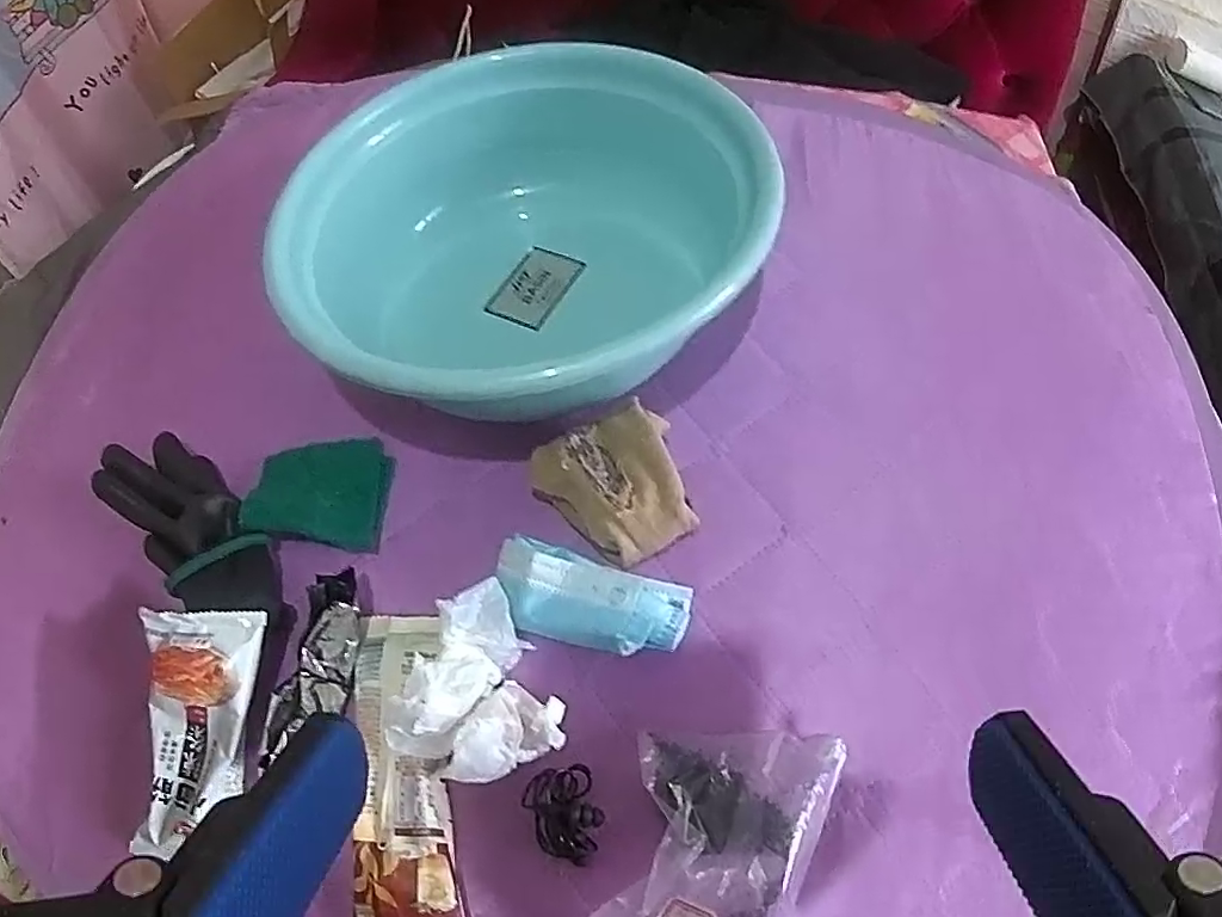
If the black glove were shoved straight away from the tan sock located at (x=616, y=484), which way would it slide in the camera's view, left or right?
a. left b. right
a
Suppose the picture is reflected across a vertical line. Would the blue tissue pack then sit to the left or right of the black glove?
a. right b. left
b
